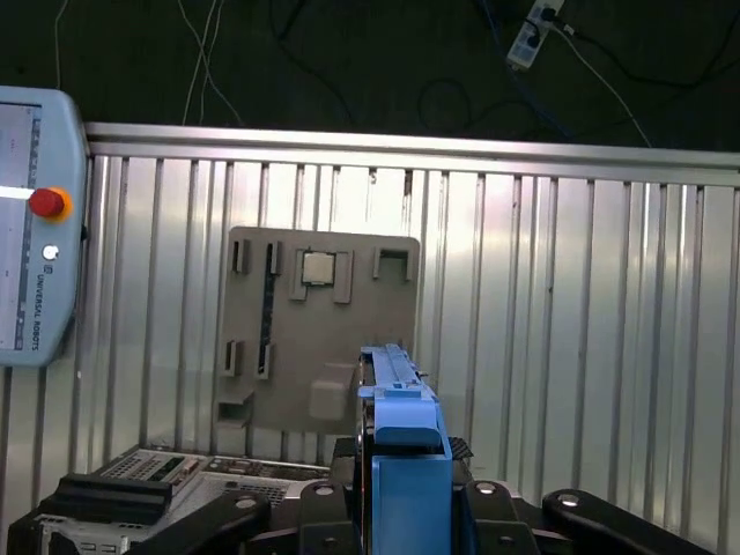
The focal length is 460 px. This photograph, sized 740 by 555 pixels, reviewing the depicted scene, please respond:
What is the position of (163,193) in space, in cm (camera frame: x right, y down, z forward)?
(-22.9, -10.0, 51.3)

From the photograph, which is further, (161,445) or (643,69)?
(643,69)

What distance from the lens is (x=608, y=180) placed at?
502 millimetres

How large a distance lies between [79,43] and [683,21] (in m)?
1.821

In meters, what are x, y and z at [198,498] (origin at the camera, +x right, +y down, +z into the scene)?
(-0.146, 0.188, 0.395)

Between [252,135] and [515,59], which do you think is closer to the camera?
[252,135]

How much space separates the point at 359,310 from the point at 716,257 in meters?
0.396

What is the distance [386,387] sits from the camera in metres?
0.141

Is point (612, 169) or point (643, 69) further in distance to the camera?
point (643, 69)

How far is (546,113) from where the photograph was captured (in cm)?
133.9

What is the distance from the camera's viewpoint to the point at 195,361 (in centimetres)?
50.9

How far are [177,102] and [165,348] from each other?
1.120 metres

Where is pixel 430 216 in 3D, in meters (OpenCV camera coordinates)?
(0.070, -0.073, 0.506)

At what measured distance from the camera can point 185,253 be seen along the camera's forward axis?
51.2cm

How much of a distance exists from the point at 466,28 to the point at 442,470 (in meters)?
1.482

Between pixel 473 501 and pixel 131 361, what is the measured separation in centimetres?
49.8

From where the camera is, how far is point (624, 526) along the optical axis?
0.327ft

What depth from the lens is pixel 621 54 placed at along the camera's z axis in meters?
1.338

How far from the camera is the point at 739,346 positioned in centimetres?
49.5

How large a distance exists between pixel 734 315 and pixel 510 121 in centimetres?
98.5

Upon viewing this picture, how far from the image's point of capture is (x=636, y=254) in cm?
50.0
